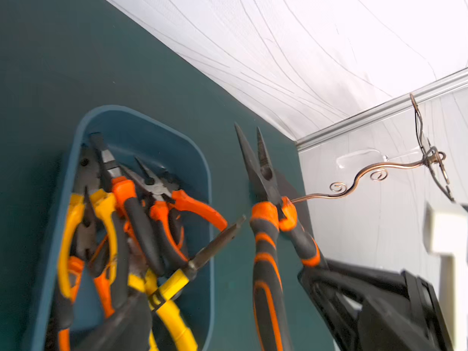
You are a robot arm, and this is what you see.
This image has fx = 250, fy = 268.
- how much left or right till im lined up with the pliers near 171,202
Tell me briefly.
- Maybe 4.0 inches to the left.
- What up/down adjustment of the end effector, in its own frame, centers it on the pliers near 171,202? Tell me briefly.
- The gripper should go 3.2 inches down.
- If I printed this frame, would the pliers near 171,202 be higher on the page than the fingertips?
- Yes.
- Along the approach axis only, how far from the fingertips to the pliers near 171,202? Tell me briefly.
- That'd be 7.5 inches.
